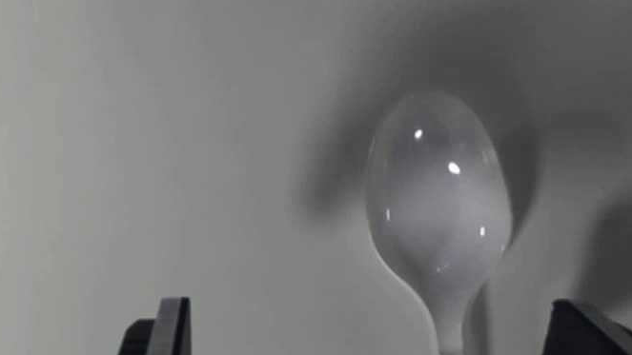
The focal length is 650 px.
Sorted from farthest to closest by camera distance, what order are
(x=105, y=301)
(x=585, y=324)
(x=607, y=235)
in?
(x=105, y=301)
(x=607, y=235)
(x=585, y=324)

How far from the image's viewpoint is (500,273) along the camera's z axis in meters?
0.181

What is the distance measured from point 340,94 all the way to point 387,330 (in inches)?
2.74

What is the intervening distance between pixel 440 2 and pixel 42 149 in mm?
133

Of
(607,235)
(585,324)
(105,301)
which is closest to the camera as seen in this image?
(585,324)

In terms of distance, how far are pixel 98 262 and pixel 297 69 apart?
0.288 ft

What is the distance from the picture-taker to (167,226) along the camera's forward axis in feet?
0.659

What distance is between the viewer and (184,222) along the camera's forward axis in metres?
0.200

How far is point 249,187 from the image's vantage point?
0.198 meters

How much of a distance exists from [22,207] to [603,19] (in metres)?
0.182

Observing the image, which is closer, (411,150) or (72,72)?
(411,150)

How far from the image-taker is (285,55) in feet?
0.659

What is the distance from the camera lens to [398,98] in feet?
0.633

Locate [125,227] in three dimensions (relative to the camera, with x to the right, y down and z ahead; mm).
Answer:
(-61, 16, 203)

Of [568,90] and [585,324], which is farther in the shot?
[568,90]

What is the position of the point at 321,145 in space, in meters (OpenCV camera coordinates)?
(0.001, -0.009, 0.195)

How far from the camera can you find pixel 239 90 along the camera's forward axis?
202 mm

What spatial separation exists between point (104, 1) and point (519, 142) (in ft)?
0.449

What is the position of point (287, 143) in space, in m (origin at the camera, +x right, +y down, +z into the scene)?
(-0.009, -0.010, 0.197)

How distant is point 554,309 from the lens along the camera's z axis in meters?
0.160

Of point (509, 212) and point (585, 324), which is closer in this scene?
point (585, 324)

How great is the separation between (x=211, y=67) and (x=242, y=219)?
49 mm

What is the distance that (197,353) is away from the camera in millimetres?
193
